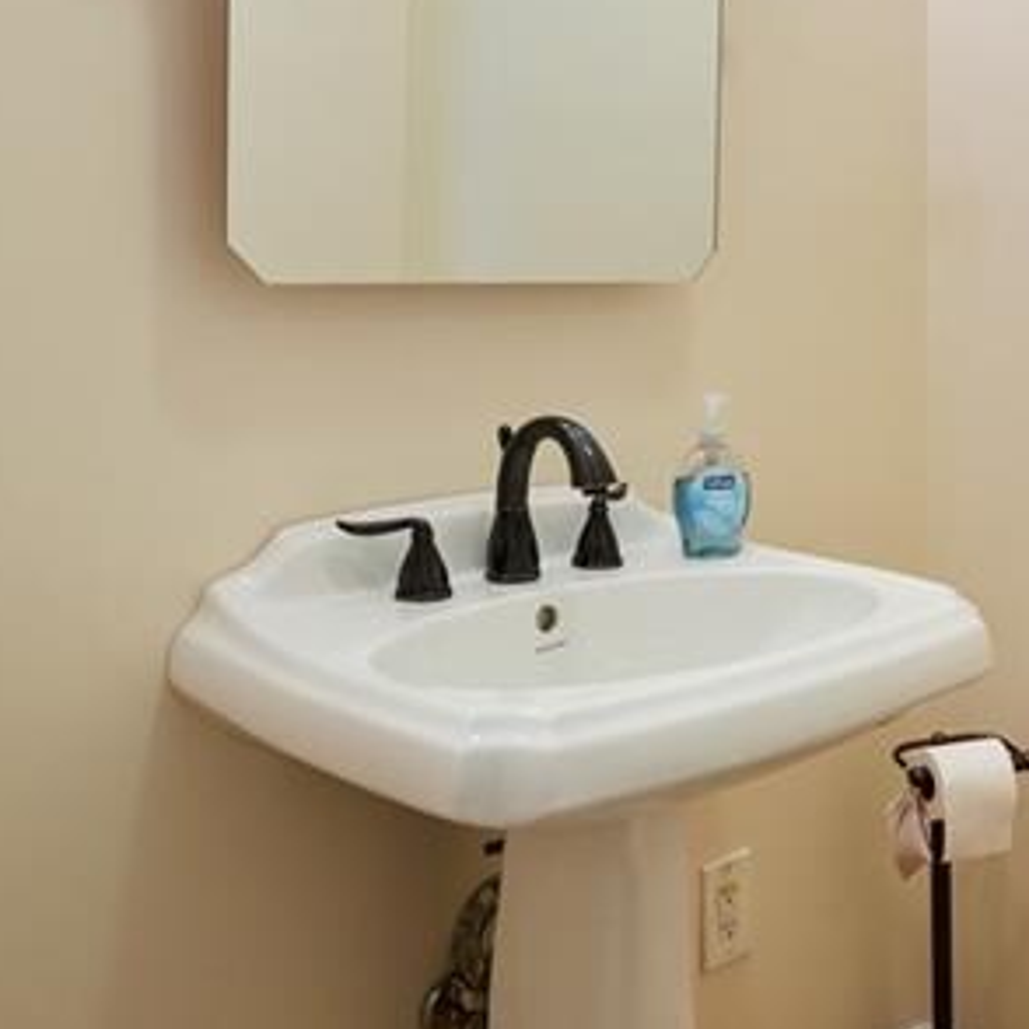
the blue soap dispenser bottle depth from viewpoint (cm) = 162
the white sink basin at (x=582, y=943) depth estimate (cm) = 134
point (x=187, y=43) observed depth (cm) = 140
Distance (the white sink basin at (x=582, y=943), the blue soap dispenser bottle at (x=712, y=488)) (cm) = 46
